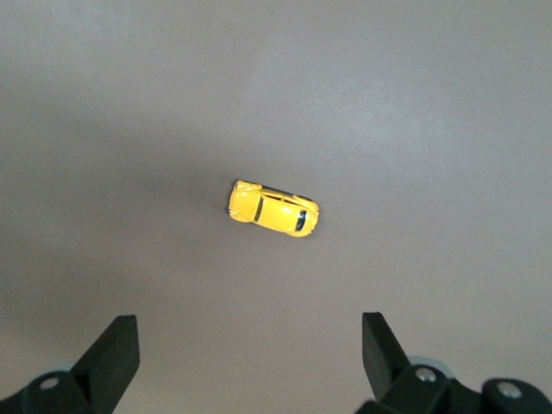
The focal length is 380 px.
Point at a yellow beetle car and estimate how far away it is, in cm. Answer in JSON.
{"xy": [272, 208], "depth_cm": 42.7}
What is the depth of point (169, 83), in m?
0.440
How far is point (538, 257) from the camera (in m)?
0.463
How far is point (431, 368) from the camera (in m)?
0.107
